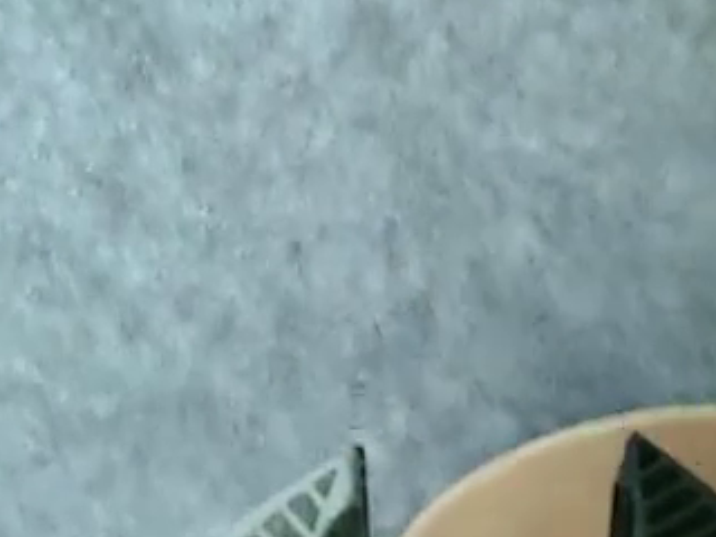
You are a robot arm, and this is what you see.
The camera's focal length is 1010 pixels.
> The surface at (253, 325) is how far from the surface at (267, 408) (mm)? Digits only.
15
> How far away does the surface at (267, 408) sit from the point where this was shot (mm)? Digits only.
181
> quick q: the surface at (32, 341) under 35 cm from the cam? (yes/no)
Yes.
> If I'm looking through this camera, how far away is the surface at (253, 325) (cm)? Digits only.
18.4
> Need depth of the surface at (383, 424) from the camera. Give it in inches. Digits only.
7.2
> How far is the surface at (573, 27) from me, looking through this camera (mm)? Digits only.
177
